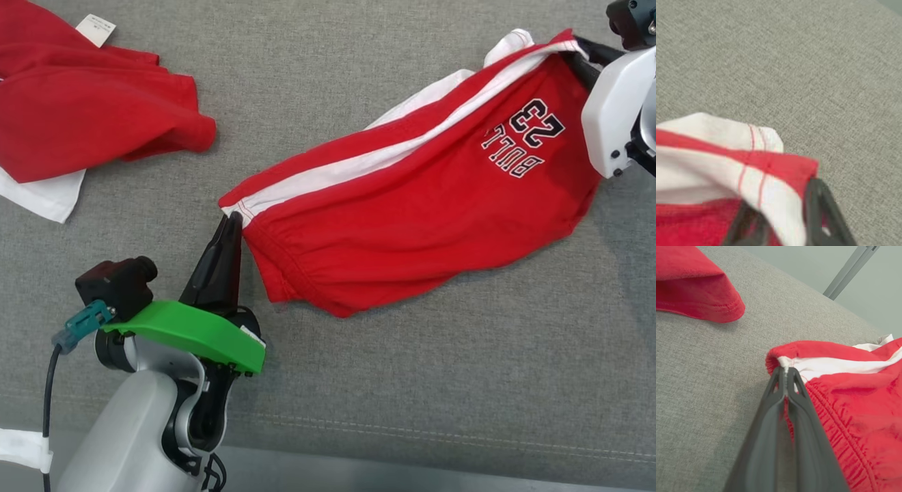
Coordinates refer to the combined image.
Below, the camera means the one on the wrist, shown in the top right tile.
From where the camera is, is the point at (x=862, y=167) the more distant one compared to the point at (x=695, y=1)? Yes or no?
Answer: no
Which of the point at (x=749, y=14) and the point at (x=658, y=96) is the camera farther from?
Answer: the point at (x=749, y=14)
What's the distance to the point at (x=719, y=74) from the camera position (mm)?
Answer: approximately 181 mm
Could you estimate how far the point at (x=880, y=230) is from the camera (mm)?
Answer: approximately 159 mm
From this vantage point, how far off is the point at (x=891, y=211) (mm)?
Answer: approximately 165 mm
